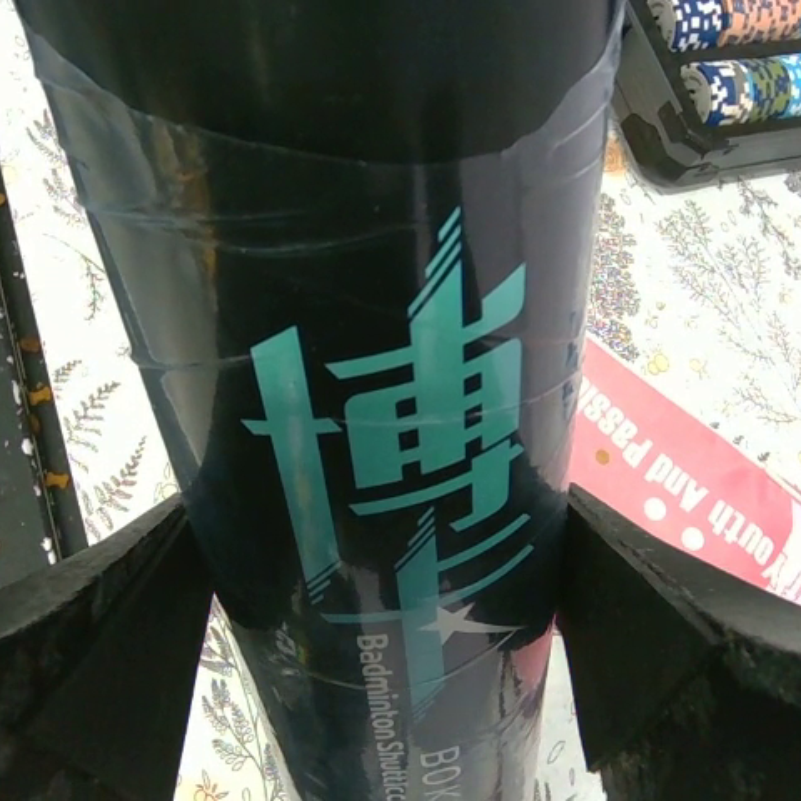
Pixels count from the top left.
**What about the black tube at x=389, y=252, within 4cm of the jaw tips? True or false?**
false

